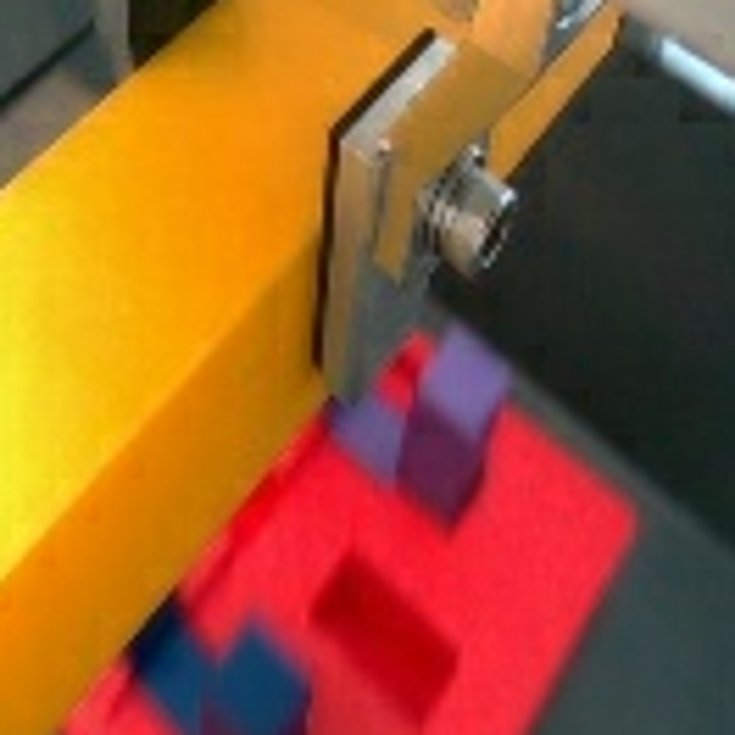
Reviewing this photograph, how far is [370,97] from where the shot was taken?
12.4 cm

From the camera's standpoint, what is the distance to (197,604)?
1.252 ft

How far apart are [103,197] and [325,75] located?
4.1cm

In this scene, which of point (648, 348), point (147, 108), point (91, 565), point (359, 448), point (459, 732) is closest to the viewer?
point (91, 565)

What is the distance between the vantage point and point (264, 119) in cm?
13.8

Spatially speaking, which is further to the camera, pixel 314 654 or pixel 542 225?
pixel 542 225

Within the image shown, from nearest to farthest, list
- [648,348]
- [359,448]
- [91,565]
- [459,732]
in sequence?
[91,565] < [459,732] < [359,448] < [648,348]

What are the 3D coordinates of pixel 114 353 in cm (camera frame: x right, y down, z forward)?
(-3.4, -0.1, 11.4)

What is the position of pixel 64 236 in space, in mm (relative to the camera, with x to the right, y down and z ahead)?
(-44, -14, 121)

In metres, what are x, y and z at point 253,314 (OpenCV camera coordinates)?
(-0.016, -0.006, 0.123)

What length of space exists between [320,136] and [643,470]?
0.401m

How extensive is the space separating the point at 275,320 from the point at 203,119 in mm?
28

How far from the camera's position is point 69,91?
1.940 ft

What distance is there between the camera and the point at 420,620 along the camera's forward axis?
0.391 m

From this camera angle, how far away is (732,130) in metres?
0.402

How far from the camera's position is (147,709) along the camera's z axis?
1.182 ft

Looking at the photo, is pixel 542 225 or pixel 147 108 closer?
pixel 147 108

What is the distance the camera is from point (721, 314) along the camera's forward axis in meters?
0.440

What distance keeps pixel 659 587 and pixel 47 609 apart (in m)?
0.419

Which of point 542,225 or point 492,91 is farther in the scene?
point 542,225

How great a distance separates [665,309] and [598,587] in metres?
0.115

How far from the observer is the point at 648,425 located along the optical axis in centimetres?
48.8

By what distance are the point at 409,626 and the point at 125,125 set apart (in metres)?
0.296
